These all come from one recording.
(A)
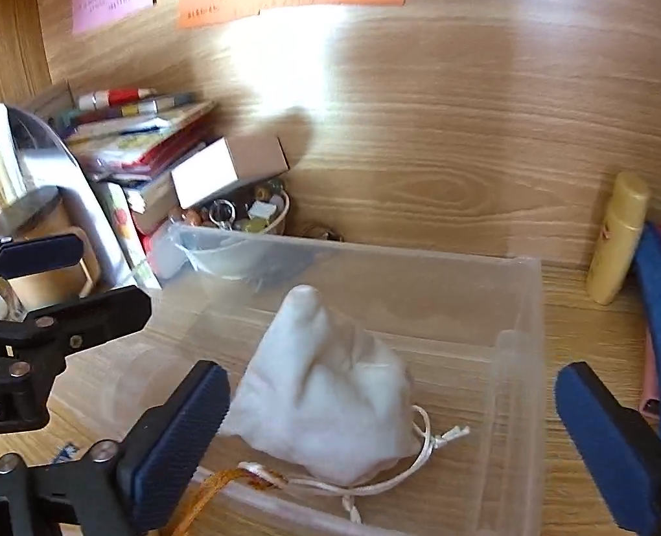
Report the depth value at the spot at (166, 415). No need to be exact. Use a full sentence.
In this image, the depth of the spot at (166, 415) is roughly 8 cm.
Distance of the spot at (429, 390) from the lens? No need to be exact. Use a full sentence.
The image puts the spot at (429, 390) at a depth of 24 cm.
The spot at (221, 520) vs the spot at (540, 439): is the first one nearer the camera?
No
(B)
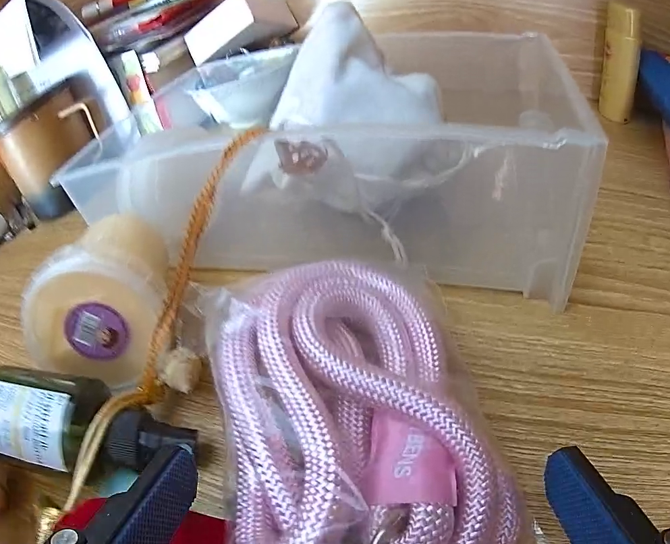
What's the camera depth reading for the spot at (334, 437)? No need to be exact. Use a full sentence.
From the lens, the spot at (334, 437) is about 10 cm away.
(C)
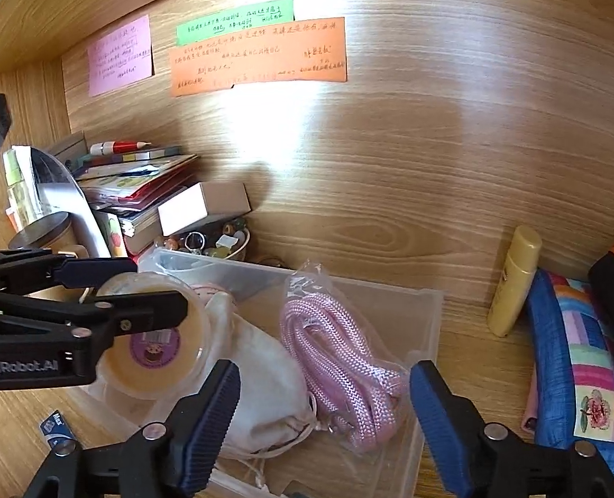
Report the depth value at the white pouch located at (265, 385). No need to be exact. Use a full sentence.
From the lens, the white pouch located at (265, 385) is about 17 cm away.
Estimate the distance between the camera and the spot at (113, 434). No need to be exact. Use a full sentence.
The spot at (113, 434) appears at a camera distance of 19 cm.
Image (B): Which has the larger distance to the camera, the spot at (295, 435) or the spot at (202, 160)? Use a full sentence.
Ranking the spot at (295, 435) and the spot at (202, 160) by depth, the farther comes out as the spot at (202, 160).
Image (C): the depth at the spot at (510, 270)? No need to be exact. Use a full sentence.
The distance from the camera to the spot at (510, 270) is 24 cm.
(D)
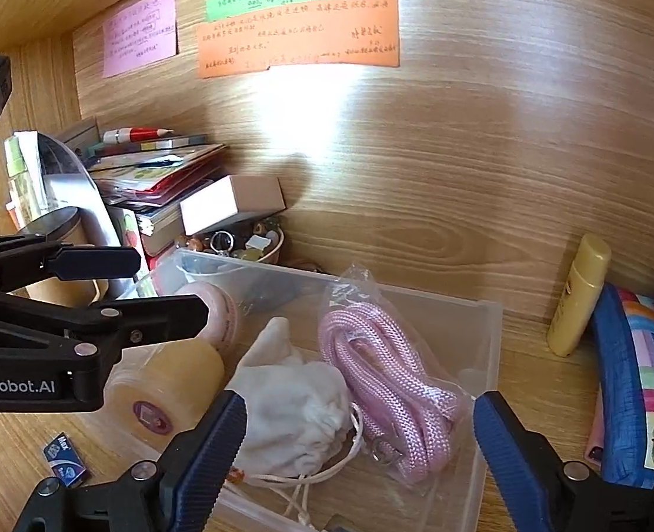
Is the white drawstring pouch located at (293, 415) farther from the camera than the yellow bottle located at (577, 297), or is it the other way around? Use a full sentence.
Seen from the camera, of the white drawstring pouch located at (293, 415) and the yellow bottle located at (577, 297) the further one is the yellow bottle.
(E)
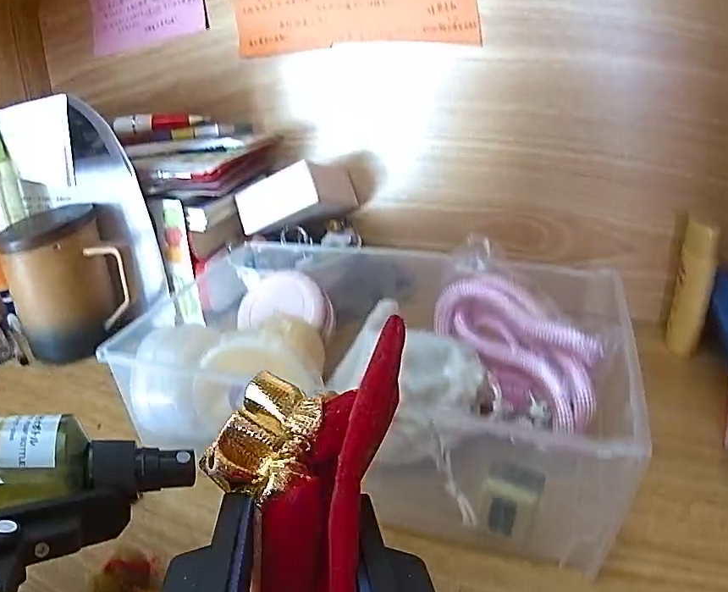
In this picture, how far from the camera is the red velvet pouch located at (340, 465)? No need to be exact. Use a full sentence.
The red velvet pouch located at (340, 465) lies at roughly 10 cm from the camera.
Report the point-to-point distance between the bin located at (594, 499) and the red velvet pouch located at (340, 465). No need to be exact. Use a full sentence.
The real-world distance between the bin located at (594, 499) and the red velvet pouch located at (340, 465) is approximately 13 cm.
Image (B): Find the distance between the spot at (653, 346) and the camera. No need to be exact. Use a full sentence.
The spot at (653, 346) appears at a camera distance of 13 cm.
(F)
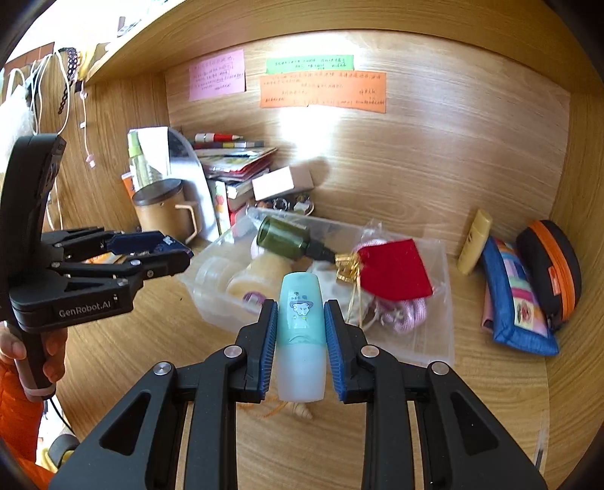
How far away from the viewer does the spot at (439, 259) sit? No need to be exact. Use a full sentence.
From where the picture was taken, the spot at (439, 259) is about 23 cm away.
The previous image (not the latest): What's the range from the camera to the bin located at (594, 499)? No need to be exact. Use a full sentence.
The distance between the lens and the bin located at (594, 499) is 17 cm.
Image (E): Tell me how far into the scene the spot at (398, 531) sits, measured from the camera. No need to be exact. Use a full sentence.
The distance between the lens and the spot at (398, 531) is 22 cm.
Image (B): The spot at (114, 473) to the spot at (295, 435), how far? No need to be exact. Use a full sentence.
Taking depth into account, the spot at (114, 473) and the spot at (295, 435) are 8 cm apart.
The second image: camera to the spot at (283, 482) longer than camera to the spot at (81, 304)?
No
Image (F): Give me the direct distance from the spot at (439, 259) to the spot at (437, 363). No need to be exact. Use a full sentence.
The real-world distance between the spot at (439, 259) and the spot at (437, 363) is approximately 20 cm.
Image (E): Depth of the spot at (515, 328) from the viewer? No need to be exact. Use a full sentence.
The distance from the camera to the spot at (515, 328) is 27 cm.
